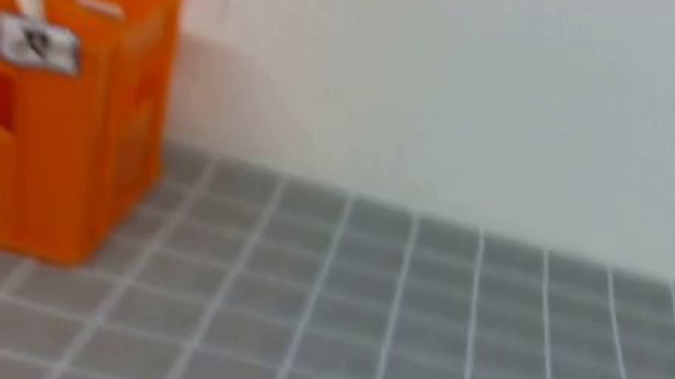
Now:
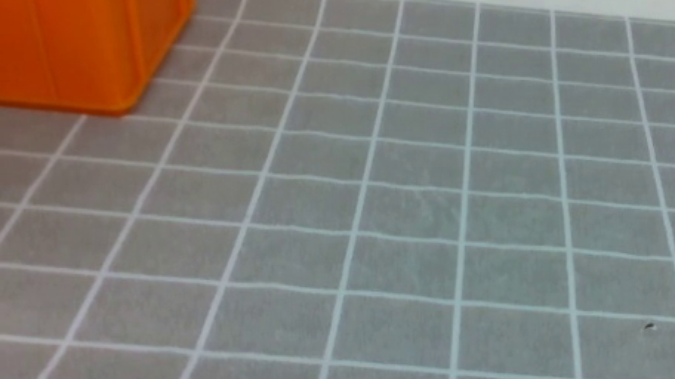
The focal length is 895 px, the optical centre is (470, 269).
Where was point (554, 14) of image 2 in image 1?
[483, 234]
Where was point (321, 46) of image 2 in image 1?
[270, 229]
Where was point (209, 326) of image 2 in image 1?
out of view
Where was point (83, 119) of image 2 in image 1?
[33, 264]
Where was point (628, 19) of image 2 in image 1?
[547, 251]
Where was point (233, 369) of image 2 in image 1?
out of view
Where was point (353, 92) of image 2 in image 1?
[290, 277]
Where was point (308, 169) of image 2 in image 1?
[235, 345]
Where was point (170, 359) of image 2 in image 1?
out of view
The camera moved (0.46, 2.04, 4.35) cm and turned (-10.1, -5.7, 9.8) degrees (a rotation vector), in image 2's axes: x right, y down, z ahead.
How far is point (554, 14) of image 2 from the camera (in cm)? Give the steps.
Match in image 1: (483, 234)
Lens distortion: small
With the camera's turn undone = (483, 234) rotated by (10.1, 5.7, -9.8) degrees = (553, 64)
Shift in y = 64 − 14 = 50 px
Pixels from centre = 64 − 269 = -205 px
Depth = (focal length × move down − pixels from centre × move ahead) / shift = (895 × 2.04 − (-205) × 4.35) / 50 = (1825.8 − (-891.75)) / 50 = 2717.55 / 50 = 54.4 cm
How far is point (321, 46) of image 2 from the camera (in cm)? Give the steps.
Match in image 1: (270, 229)
Lens distortion: small
With the camera's turn undone = (270, 229) rotated by (10.1, 5.7, -9.8) degrees = (341, 98)
Shift in y = 98 − 46 = 52 px
Pixels from centre = 98 − 269 = -171 px
Depth = (focal length × move down − pixels from centre × move ahead) / shift = (895 × 2.04 − (-171) × 4.35) / 52 = (1825.8 − (-743.85)) / 52 = 2569.65 / 52 = 49.4 cm
